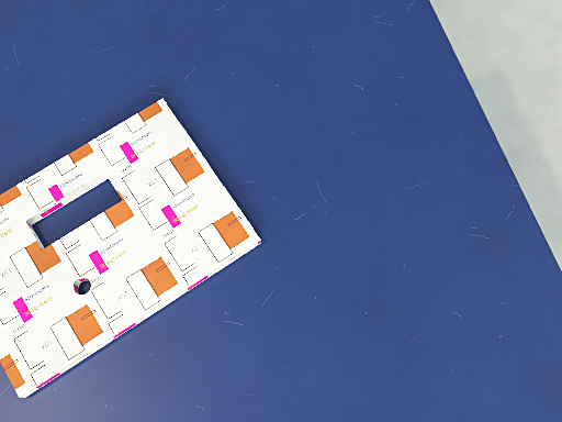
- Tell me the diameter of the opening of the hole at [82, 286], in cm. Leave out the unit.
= 1.2
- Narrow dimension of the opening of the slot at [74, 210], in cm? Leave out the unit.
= 2.4
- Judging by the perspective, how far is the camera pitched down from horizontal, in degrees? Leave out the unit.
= 72
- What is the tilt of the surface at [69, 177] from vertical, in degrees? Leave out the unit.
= 90
